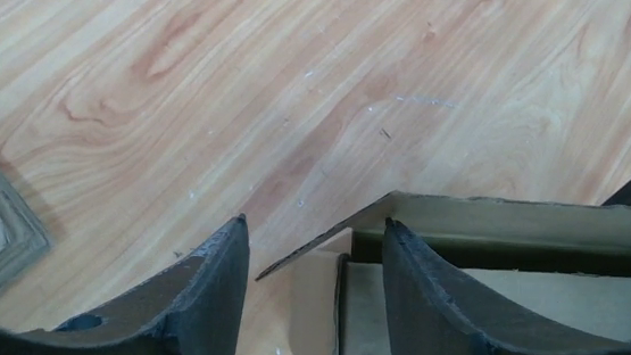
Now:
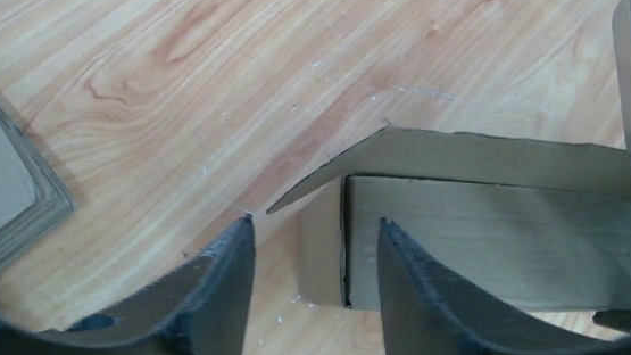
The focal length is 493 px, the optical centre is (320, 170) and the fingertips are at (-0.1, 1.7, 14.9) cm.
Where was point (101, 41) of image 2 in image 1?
[75, 57]
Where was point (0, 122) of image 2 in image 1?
out of view
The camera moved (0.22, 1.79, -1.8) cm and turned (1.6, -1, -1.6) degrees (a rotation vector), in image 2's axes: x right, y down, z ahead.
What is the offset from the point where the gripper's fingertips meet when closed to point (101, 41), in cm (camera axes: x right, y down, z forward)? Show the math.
Match in image 1: (75, 57)
Lens distortion: small
Corrected for the turn = (75, 57) rotated by (-1.6, 1, 1.6) degrees = (90, 66)
Disparity in y = 66 - 41 = 25 px
Pixels from centre = 66 - 170 = -104 px
Depth = (focal length * move down - pixels from centre * move ahead) / disparity = (493 * 1.79 - (-104) * (-1.8)) / 25 = (882.47 - 187.2) / 25 = 695.27 / 25 = 27.8 cm
Right of the camera = (x - centre x) * depth / focal length = (101 - 320) * 27.8 / 493 = -12.3 cm
Down from the camera = (y - centre y) * depth / focal length = (41 - 170) * 27.8 / 493 = -7.3 cm
From the fingertips = (right, down, depth) - fingertips = (-12.3, -7.3, 27.8) - (-0.1, 1.7, 14.9) = (-12.2, -9.0, 12.9) cm
Between the fingers? no
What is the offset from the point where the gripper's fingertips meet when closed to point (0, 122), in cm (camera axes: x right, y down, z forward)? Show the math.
Match in image 1: out of view, so can't triangulate
Depth by eye ~ 22.6 cm
Right of the camera = (x - centre x) * depth / focal length = (0 - 320) * 22.6 / 493 = -14.7 cm
Down from the camera = (y - centre y) * depth / focal length = (122 - 170) * 22.6 / 493 = -2.2 cm
From the fingertips = (right, down, depth) - fingertips = (-14.7, -2.2, 22.6) - (-0.1, 1.7, 14.9) = (-14.6, -3.9, 7.7) cm
Between the fingers? no
